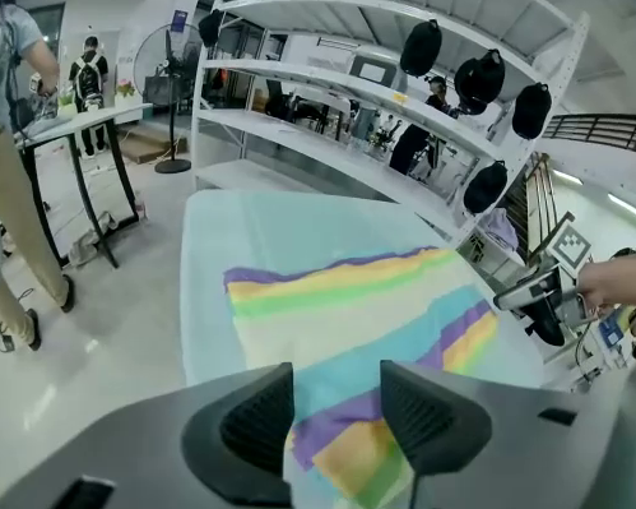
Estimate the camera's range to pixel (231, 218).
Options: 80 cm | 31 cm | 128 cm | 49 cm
31 cm
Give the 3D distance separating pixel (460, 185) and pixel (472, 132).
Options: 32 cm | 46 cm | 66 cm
66 cm
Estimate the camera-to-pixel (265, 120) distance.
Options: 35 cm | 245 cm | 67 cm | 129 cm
129 cm
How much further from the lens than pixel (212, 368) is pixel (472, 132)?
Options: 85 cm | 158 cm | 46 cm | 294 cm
46 cm
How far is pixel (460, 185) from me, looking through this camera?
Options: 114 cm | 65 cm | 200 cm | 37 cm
114 cm
